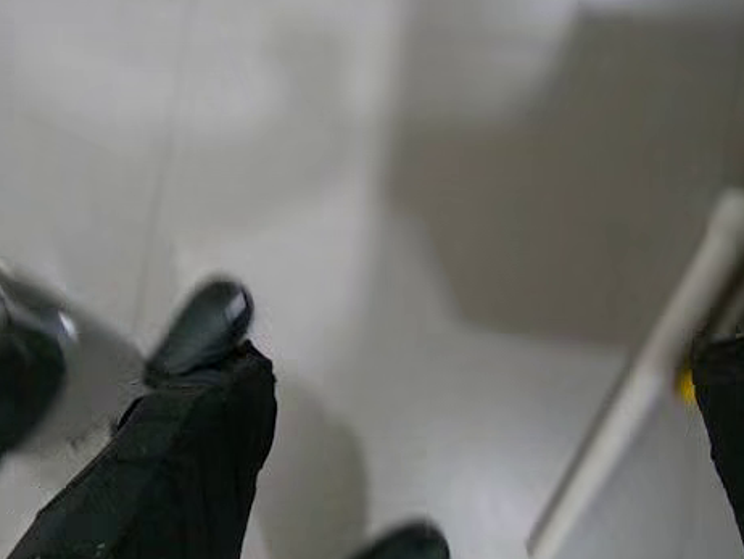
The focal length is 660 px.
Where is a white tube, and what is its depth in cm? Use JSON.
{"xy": [733, 231], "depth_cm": 64.9}
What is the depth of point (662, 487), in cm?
66.1
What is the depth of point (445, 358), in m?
0.677
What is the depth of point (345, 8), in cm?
71.7
